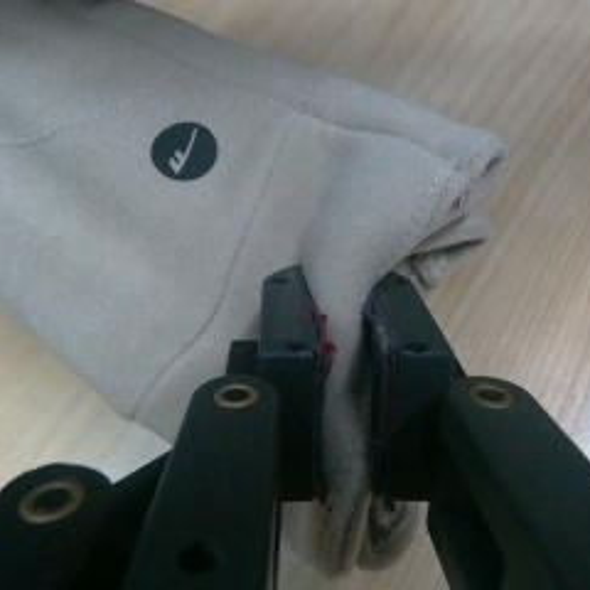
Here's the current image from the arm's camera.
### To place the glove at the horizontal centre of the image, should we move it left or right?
Right.

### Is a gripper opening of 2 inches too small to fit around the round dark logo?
No.

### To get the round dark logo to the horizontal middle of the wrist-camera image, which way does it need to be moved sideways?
Right.

